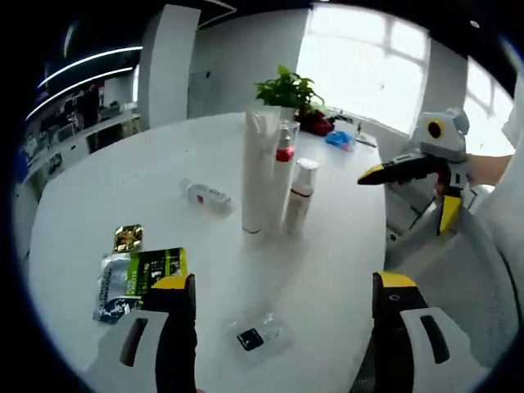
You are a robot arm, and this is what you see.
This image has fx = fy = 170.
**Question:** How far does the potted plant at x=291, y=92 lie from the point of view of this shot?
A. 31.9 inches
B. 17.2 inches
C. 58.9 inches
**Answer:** A

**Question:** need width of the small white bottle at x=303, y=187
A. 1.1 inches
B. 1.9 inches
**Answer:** A

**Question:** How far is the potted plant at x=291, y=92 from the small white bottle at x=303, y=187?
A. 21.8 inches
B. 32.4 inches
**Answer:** B

